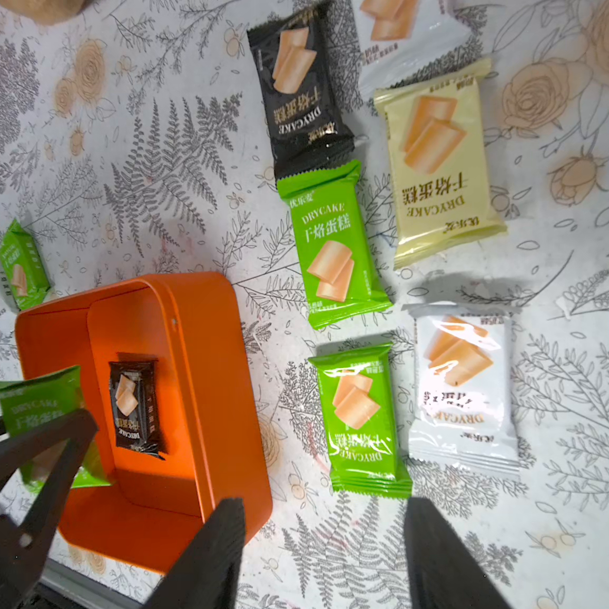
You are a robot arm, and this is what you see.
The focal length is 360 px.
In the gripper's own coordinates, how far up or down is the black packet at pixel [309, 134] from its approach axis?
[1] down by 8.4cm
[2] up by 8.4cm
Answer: [2]
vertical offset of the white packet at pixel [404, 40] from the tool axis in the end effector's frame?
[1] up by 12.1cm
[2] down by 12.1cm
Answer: [1]
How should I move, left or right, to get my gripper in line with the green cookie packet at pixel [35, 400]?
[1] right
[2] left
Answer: [2]
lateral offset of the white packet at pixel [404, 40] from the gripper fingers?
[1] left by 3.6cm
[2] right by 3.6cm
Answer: [2]
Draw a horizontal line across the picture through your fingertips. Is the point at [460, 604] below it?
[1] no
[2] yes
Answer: [2]
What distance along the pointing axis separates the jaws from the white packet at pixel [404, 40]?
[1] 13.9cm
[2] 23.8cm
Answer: [1]
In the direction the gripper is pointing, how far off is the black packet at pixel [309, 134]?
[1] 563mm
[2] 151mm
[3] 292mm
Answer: [2]
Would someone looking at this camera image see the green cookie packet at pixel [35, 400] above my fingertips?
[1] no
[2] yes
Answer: [2]
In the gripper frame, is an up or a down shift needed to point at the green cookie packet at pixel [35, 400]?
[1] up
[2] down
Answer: [2]
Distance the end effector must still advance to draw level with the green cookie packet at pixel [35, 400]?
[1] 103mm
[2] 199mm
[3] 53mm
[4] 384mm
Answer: [1]
